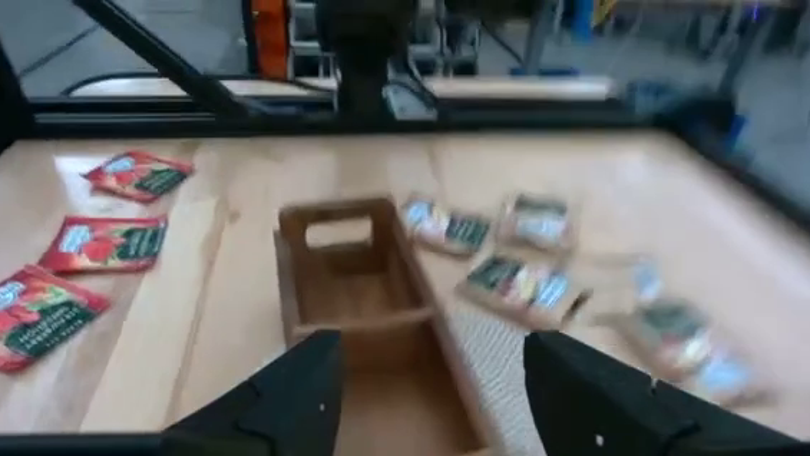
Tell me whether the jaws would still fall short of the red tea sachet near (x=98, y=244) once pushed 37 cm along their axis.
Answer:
no
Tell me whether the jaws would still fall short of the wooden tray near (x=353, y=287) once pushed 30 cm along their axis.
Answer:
no
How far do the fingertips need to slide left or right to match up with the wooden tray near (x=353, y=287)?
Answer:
34 mm left
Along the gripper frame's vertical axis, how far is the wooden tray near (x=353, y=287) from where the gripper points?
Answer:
63 mm down
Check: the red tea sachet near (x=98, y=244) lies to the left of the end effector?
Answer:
yes
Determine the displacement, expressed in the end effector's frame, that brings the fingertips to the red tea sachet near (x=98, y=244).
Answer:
230 mm left, 55 mm down and 232 mm forward
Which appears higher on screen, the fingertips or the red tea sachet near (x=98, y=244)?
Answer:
the red tea sachet near (x=98, y=244)
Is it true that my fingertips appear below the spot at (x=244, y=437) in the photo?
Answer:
no
